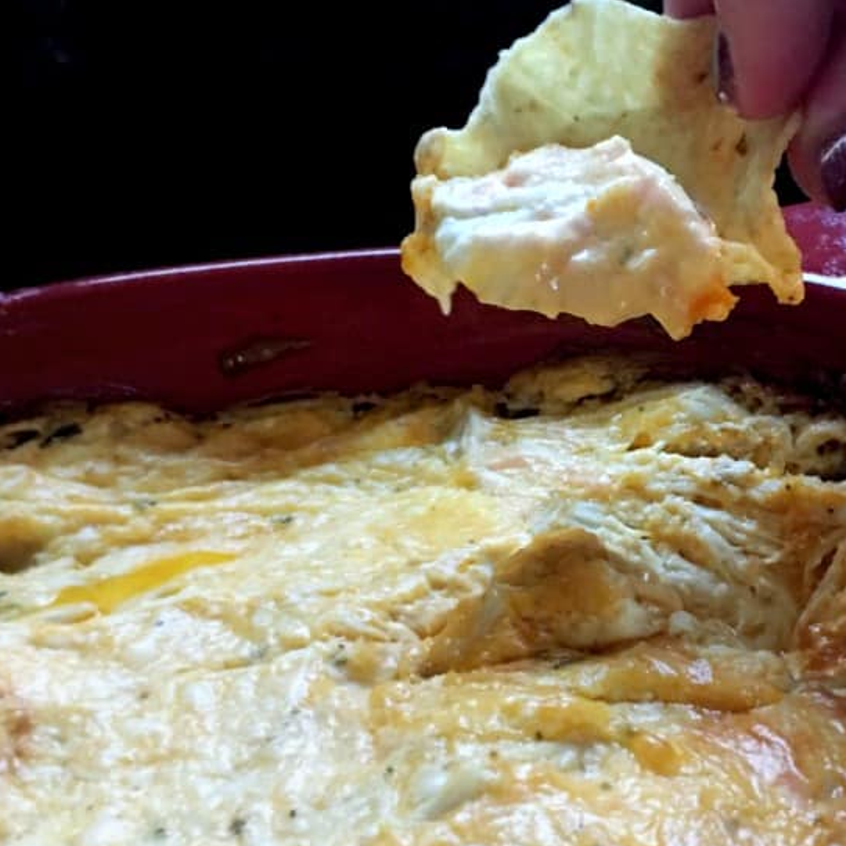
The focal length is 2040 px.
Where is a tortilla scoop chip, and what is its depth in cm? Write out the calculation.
Position in the image: (608, 178)
Edges: (412, 184), (773, 175)
Apparent span = sqrt((773 - 412)^2 + (184 - 175)^2) = 361 px
True span ≈ 4.6 cm
Distance from the camera = focal length * true span / apparent span = 2040 * 4.6 / 361 = 26.0 cm
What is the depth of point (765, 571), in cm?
28.1
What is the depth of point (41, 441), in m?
0.32
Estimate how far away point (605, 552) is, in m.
0.28
